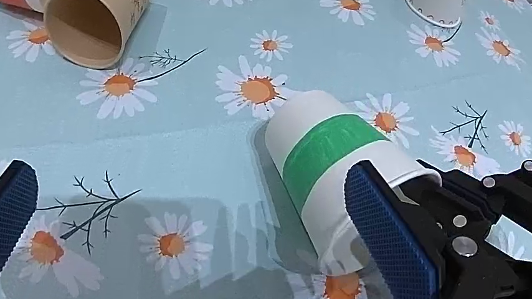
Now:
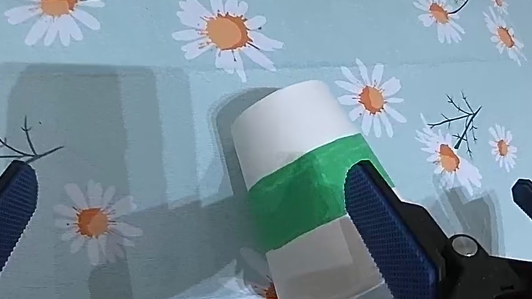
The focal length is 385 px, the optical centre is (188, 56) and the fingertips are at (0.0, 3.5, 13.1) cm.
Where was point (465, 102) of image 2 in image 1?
[471, 109]
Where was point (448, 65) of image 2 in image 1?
[449, 83]
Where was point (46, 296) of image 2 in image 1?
out of view
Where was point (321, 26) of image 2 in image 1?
[333, 74]
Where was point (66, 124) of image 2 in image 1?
[140, 173]
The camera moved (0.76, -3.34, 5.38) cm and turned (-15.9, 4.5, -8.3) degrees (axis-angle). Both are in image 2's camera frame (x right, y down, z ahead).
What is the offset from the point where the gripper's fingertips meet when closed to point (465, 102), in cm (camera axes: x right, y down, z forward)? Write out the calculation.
Match in image 1: (471, 109)
Lens distortion: too large to triangulate
Depth by eye ≈ 24.0 cm
Right of the camera ≈ 21.5 cm
Down from the camera ≈ 3.5 cm
Offset = (right, down, depth) - fingertips = (21.5, 3.5, 24.0) - (0.0, 3.5, 13.1) = (21.5, 0.0, 10.9) cm
Would closing now pinch that exact spot? no
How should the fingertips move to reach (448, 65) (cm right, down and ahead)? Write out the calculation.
Match in image 1: (449, 83)
Lens distortion: too large to triangulate
Depth by eye ≈ 25.4 cm
Right of the camera ≈ 20.5 cm
Down from the camera ≈ 0.7 cm
Offset = (right, down, depth) - fingertips = (20.5, 0.7, 25.4) - (0.0, 3.5, 13.1) = (20.5, -2.8, 12.3) cm
Would closing now pinch that exact spot? no
